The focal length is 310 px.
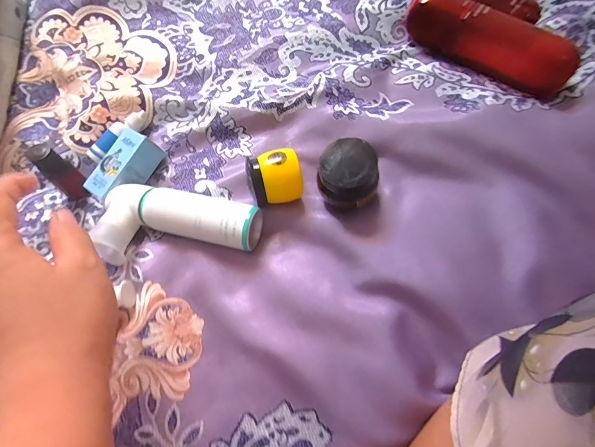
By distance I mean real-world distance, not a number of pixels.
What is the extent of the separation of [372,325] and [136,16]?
42.0 centimetres

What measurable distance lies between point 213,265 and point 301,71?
0.222 m

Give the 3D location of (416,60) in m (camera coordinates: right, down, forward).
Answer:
(0.126, -0.173, 0.325)

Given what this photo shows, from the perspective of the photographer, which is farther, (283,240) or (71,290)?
(283,240)

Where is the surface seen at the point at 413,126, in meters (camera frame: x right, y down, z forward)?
(0.110, -0.093, 0.291)

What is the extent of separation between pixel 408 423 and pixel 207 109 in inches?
13.10

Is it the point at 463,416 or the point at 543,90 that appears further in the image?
the point at 543,90

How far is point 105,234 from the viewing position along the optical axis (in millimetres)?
252

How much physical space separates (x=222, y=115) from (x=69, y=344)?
24.0cm

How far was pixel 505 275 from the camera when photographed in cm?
25.4

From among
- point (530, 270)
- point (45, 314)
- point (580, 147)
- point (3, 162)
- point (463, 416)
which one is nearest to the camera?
point (45, 314)

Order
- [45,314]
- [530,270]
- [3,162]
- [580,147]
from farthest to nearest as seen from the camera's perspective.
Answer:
[3,162]
[580,147]
[530,270]
[45,314]

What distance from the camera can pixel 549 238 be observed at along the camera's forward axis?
0.848 feet

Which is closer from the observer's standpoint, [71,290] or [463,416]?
[71,290]

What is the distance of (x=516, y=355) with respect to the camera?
0.176m

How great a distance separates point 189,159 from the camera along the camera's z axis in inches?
12.39

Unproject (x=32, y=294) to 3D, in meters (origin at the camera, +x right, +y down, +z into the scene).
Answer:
(-0.123, 0.033, 0.142)

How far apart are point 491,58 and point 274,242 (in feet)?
0.900

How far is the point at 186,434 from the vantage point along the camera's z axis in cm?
22.8

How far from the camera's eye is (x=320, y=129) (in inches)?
11.84

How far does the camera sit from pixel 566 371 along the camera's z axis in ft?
0.483

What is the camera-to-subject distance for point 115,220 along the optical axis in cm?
26.1

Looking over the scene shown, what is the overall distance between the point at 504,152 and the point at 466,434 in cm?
23.0
